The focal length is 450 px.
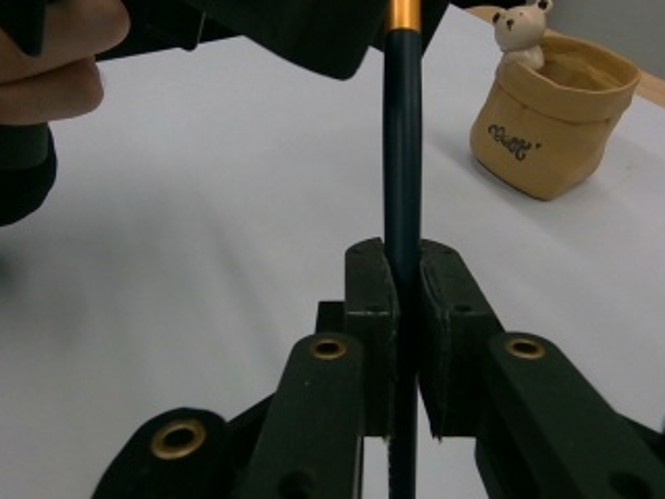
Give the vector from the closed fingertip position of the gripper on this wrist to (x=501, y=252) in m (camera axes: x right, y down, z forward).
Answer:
(0.082, -0.007, 0.143)

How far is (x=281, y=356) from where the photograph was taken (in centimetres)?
21.3

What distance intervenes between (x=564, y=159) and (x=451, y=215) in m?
0.074

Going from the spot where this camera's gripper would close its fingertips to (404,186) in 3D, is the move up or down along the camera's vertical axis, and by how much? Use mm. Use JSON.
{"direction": "up", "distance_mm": 20}

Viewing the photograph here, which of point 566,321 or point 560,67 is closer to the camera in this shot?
point 566,321

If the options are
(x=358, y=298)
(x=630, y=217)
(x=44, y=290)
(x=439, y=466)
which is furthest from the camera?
(x=630, y=217)

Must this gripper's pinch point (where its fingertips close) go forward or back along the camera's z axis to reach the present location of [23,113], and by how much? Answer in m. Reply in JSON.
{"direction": "forward", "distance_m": 0.038}

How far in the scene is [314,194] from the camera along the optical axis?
295 mm

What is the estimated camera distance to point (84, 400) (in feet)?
0.661

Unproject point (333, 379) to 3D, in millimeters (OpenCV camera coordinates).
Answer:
(0, 18, 62)

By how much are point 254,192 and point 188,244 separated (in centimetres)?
5.7

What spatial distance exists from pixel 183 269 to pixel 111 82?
0.252 m

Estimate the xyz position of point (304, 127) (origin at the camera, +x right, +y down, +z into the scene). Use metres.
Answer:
(-0.021, -0.094, 0.352)

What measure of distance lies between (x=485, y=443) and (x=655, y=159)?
0.335 meters

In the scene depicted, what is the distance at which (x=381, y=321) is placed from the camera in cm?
7.4

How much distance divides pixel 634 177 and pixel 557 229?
0.088m

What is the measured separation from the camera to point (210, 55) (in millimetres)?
446

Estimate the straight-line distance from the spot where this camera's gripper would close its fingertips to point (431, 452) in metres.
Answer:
0.104

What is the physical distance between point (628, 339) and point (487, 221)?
3.95 inches

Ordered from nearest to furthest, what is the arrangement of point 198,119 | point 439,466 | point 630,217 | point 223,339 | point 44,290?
1. point 439,466
2. point 223,339
3. point 44,290
4. point 630,217
5. point 198,119

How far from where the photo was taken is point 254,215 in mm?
283

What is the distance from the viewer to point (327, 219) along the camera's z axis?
0.912 feet

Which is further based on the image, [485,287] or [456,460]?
[485,287]

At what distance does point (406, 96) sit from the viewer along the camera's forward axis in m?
0.078

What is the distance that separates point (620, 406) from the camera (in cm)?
19.0

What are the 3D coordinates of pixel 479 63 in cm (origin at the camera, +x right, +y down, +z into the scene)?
(14.2, -18.0, 42.9)

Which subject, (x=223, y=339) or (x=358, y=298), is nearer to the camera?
(x=358, y=298)
